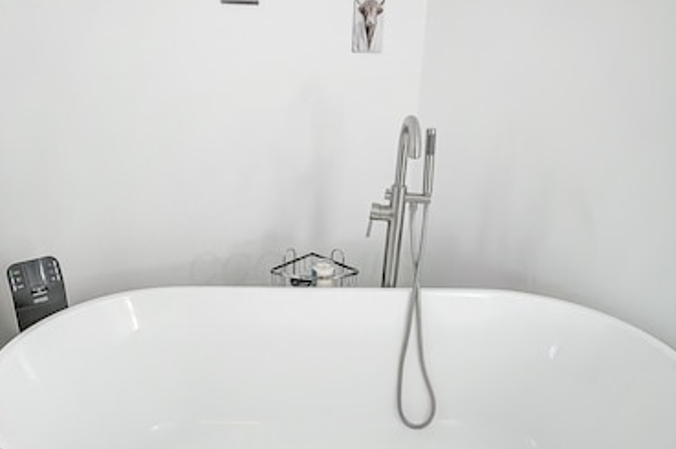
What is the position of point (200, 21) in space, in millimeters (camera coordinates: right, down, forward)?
(-427, -618, 1615)

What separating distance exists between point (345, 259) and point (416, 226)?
32 centimetres

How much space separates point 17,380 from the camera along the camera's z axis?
1082 millimetres

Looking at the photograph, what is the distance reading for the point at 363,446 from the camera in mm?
1495

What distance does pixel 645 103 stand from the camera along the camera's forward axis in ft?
4.51

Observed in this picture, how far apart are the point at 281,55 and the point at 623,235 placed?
3.82 ft

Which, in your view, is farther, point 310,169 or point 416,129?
point 310,169

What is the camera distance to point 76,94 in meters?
1.50

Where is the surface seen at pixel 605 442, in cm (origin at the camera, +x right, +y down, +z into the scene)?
(67, 56, 131)

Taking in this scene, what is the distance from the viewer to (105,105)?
1.55 meters

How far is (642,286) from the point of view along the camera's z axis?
1428mm

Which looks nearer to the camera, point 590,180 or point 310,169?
point 590,180

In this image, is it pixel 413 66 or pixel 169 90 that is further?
pixel 413 66

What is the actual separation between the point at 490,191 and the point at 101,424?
1426 mm

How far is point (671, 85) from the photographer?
1319 millimetres

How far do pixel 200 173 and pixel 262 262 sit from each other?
16.3 inches

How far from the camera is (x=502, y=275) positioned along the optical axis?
1.82m

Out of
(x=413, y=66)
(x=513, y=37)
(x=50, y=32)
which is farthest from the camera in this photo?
(x=413, y=66)

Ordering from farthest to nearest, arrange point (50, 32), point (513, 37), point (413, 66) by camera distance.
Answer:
point (413, 66)
point (513, 37)
point (50, 32)

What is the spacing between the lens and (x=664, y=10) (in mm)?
1321

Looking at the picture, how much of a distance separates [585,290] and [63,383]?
1478mm

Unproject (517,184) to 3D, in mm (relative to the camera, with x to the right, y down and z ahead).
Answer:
(575, -123, 1730)

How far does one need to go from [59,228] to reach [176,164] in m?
0.42
